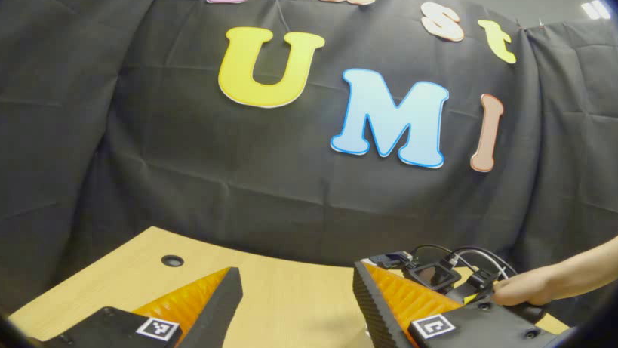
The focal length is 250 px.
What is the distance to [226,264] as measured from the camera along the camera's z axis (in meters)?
0.59

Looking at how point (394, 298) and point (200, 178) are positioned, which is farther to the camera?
point (200, 178)

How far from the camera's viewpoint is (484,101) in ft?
2.54

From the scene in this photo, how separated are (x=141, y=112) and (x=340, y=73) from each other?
753mm

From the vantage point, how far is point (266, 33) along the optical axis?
29.10 inches

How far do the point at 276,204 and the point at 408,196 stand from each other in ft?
1.48

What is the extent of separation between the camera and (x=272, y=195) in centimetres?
76.5

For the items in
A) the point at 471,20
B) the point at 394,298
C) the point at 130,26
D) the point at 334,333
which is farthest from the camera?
the point at 471,20

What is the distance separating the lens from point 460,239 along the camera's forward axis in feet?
2.68

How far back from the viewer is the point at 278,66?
761mm

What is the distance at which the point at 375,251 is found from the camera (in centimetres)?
79.4

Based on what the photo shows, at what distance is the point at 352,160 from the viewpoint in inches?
30.37

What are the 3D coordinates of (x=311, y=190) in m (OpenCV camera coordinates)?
(0.008, 0.061, 0.771)

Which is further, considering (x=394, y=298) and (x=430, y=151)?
(x=430, y=151)

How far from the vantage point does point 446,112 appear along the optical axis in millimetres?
776

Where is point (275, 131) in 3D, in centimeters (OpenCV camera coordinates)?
(-10.6, -15.3, 75.4)

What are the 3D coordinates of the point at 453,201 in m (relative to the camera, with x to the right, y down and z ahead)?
(0.548, 0.126, 0.798)

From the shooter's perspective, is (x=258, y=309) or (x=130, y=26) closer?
(x=258, y=309)

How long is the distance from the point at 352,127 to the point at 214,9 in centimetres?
81.2

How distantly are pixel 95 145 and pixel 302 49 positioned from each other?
918mm

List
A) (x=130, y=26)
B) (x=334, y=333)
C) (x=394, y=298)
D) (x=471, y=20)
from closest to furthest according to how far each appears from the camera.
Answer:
(x=394, y=298)
(x=334, y=333)
(x=130, y=26)
(x=471, y=20)

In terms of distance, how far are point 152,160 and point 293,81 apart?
1.952 ft
